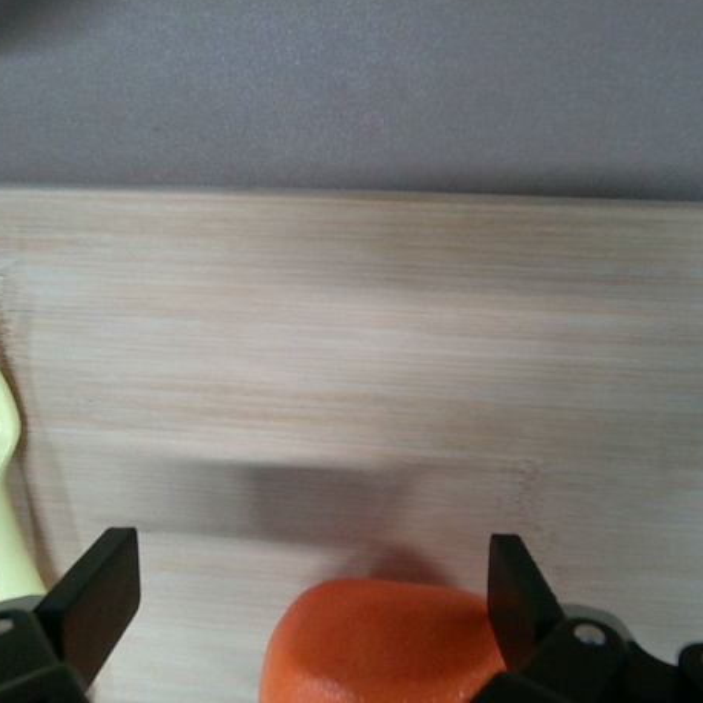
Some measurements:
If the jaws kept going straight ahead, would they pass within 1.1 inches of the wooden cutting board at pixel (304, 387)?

No

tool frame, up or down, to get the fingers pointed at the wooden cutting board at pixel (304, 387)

up

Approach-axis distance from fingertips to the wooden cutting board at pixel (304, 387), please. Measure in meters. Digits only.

0.013

